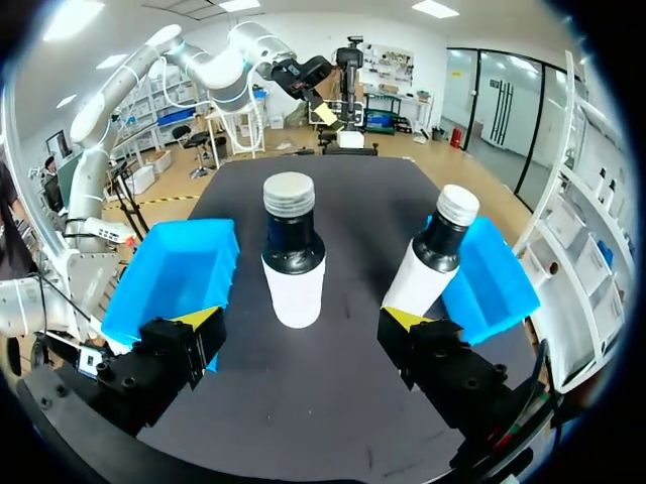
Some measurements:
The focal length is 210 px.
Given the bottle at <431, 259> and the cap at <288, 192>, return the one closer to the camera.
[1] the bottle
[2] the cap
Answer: [2] the cap
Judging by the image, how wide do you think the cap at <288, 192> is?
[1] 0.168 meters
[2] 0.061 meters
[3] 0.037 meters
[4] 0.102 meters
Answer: [3] 0.037 meters
